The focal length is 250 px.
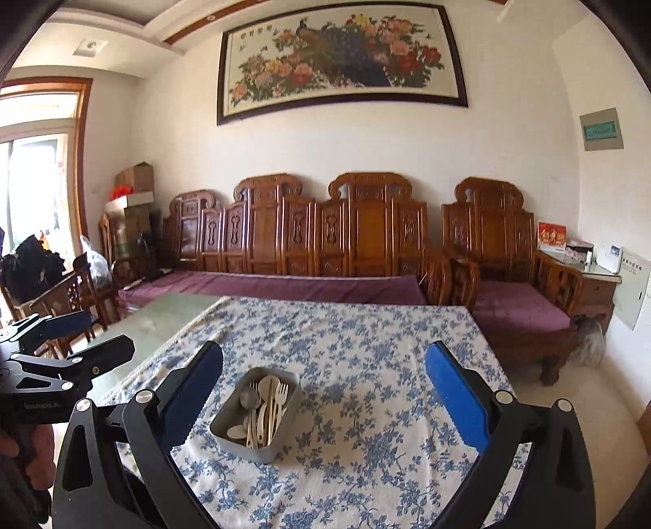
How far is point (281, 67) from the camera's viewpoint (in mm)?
1341

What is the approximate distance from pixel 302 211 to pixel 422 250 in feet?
2.65

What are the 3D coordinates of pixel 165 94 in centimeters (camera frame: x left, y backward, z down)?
(153.4, -158.2, -174.4)

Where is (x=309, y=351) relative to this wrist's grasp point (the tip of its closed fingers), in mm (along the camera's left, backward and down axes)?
(40, -537, 174)

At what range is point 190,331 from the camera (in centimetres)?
76.7

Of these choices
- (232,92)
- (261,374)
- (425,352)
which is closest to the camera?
(261,374)

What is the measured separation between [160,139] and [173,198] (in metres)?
0.66

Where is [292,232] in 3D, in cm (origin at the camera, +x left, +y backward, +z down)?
(21.0, -163.1, -28.0)

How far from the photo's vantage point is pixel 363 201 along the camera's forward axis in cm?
150.7

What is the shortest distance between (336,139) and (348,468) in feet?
5.46

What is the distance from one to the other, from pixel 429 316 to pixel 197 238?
5.809 ft

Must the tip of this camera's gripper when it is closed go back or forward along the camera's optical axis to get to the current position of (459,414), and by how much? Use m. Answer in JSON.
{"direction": "back", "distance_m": 0.054}

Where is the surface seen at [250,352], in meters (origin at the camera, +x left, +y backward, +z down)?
(0.207, -0.664, 0.220)

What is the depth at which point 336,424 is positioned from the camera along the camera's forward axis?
425 millimetres

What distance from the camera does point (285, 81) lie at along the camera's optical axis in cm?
137.7

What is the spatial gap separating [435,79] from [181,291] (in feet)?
7.12

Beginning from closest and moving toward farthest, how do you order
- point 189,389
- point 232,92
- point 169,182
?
1. point 189,389
2. point 232,92
3. point 169,182

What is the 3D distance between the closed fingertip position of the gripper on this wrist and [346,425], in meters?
0.39

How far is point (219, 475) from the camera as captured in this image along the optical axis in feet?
0.97

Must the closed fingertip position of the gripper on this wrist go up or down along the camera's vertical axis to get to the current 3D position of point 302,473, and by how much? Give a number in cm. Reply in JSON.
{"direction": "down", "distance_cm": 29.4}

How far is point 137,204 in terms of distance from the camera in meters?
1.65

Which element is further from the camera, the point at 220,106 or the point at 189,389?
the point at 220,106

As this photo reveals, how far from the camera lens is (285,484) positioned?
0.972 ft

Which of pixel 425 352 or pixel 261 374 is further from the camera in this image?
pixel 425 352

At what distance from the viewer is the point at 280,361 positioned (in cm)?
62.4

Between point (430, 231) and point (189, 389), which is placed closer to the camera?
point (189, 389)

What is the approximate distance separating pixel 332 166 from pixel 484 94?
1.25 m
